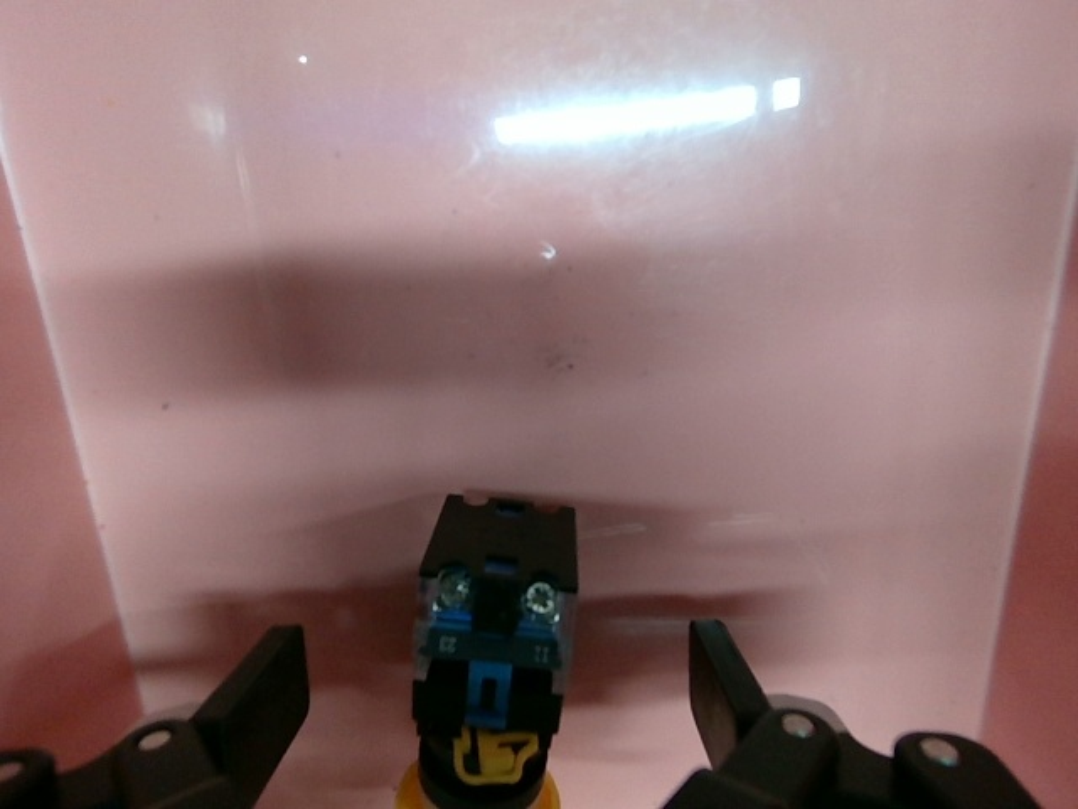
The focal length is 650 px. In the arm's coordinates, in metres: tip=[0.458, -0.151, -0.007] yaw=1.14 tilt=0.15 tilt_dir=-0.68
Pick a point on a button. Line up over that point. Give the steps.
Button: pixel (492, 648)
Going straight down, the gripper lands at: (499, 644)
Gap right in the image ≈ 0.002 m
Gap up in the image ≈ 0.025 m
Image right, in the arm's axes = (cos(yaw), sin(yaw)) = (cos(1.14), sin(1.14)) = (0.418, 0.909)
Image up, in the arm's axes = (-sin(yaw), cos(yaw)) = (-0.909, 0.418)
Move = gap right × image right + gap up × image up = 0.002 × (0.418, 0.909) + 0.025 × (-0.909, 0.418) = (-0.022, 0.012) m
Target = tip + move = (0.458, -0.151) + (-0.022, 0.012) = (0.436, -0.139) m
Length of the move = √((-0.022)² + 0.012²) = 0.025 m
Already lined up (within 0.02 m)? 0.025 ≥ 0.02, so no
